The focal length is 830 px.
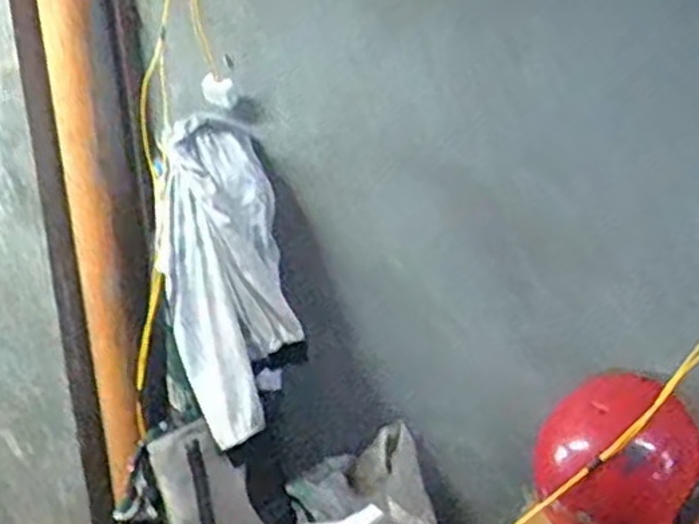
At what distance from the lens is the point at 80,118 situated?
1615mm

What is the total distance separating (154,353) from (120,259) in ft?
0.954

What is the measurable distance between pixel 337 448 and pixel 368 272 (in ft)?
1.121

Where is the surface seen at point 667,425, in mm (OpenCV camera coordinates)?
(441, 227, 1152)

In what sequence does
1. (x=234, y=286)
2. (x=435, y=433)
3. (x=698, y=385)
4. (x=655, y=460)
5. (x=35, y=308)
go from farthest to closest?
(x=35, y=308) → (x=435, y=433) → (x=234, y=286) → (x=698, y=385) → (x=655, y=460)

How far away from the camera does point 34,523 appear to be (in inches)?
73.43

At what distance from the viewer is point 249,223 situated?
1.435 metres

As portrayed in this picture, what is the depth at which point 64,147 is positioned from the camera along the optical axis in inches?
64.12

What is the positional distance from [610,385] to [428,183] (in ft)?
1.539

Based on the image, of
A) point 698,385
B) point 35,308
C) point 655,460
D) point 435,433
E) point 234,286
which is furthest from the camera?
point 35,308

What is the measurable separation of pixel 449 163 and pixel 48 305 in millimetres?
886

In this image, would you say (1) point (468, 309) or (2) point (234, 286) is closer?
(2) point (234, 286)

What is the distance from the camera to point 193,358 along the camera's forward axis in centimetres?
143.2

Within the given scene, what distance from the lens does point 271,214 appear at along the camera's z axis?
1475 mm

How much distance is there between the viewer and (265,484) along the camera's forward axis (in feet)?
4.699

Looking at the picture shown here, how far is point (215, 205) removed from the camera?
1.420 metres

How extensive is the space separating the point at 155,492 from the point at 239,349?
1.008ft

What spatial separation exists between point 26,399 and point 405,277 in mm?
891

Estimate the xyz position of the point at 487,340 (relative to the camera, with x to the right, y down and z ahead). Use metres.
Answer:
(0.274, 0.155, 1.649)

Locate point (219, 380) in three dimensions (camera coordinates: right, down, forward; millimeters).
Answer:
(-220, 201, 1407)

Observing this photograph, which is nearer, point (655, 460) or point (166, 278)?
point (655, 460)

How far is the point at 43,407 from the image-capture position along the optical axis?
5.872 feet

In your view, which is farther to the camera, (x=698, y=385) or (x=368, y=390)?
(x=368, y=390)
